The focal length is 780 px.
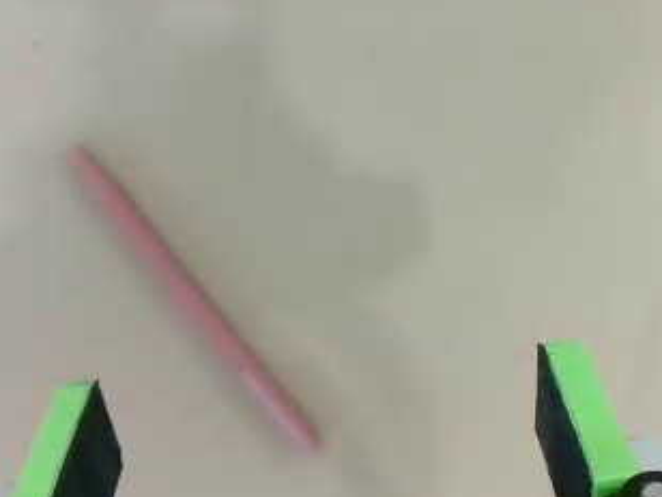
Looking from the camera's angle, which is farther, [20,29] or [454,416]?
[454,416]

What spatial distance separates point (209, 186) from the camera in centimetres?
26.7

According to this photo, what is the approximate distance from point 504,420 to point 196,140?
0.541ft

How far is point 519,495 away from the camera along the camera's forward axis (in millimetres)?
320

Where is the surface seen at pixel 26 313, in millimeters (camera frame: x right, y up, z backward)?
(-110, -25, -268)

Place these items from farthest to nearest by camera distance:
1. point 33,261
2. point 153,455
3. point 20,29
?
point 153,455 → point 33,261 → point 20,29

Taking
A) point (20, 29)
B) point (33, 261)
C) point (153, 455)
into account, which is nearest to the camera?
point (20, 29)

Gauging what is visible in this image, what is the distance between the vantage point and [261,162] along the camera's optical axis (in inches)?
10.56

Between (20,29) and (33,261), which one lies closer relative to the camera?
(20,29)

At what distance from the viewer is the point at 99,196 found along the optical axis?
25.9 centimetres

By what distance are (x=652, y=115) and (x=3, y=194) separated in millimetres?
246

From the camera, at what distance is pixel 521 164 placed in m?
0.28

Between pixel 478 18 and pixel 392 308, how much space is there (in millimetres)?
111

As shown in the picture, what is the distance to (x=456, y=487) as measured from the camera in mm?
314

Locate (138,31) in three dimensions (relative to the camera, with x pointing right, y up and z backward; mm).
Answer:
(-65, 73, -251)

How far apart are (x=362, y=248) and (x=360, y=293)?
0.67 inches

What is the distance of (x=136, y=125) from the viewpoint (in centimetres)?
25.8

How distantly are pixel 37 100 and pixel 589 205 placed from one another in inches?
8.21

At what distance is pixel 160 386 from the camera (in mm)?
282

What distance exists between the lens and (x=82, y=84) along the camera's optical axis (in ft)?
0.83

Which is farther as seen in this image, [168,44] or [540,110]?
[540,110]

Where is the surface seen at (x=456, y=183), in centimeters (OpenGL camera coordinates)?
(4.6, 2.3, -28.1)

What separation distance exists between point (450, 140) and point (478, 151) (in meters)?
0.01
